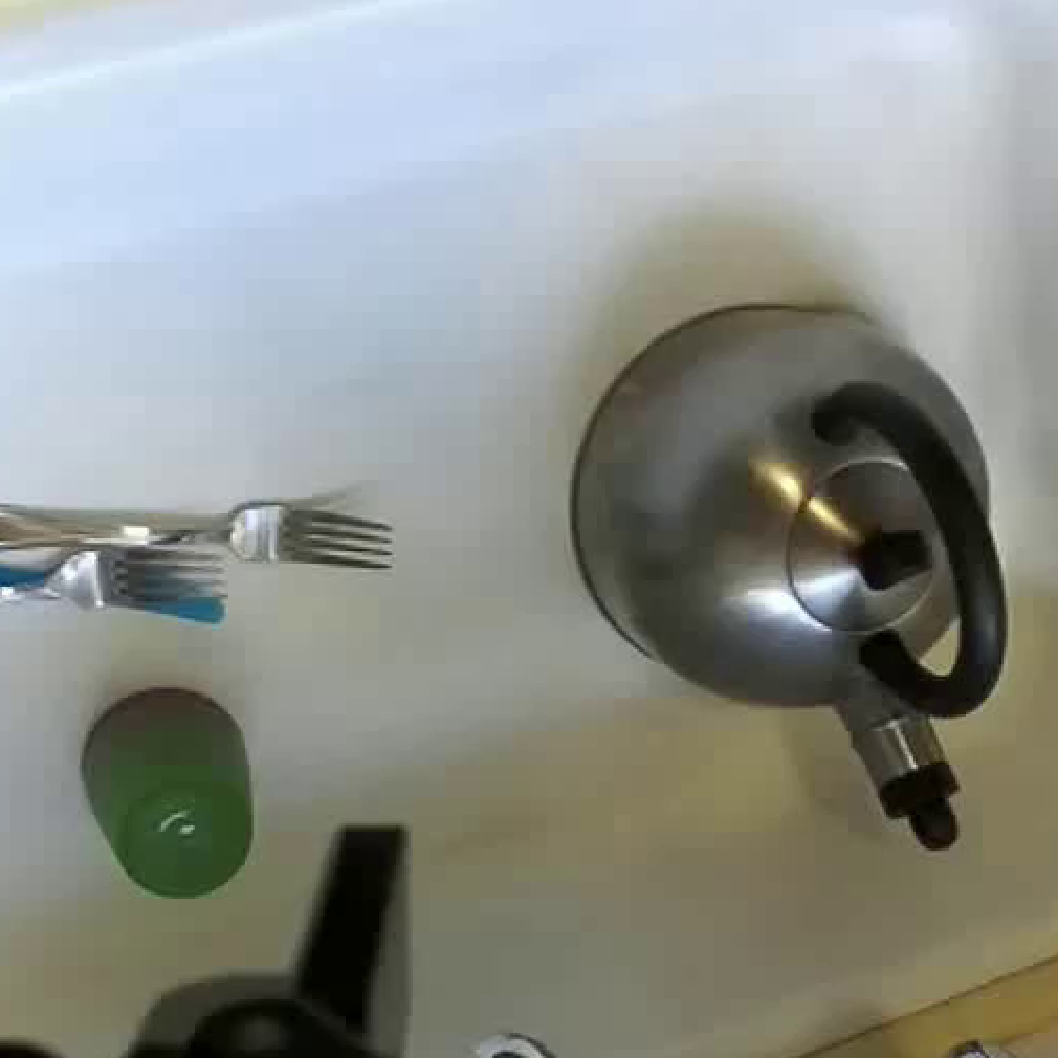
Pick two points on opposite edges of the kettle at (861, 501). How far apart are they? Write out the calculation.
Real size ≈ 17.5 cm
Edges: (727, 696), (942, 384)
Apparent size = sqrt((942 - 727)^2 + (696 - 384)^2) = 379 px
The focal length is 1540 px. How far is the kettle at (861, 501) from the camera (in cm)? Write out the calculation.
Distance from the camera = focal length * real size / apparent size = 1540 * 17.5 / 379 = 71.1 cm
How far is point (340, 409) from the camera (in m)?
0.71
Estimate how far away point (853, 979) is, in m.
0.74
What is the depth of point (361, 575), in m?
0.74
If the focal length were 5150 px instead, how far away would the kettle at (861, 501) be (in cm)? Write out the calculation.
Distance from the camera = focal length * real size / apparent size = 5150 * 17.5 / 379 = 237.8 cm
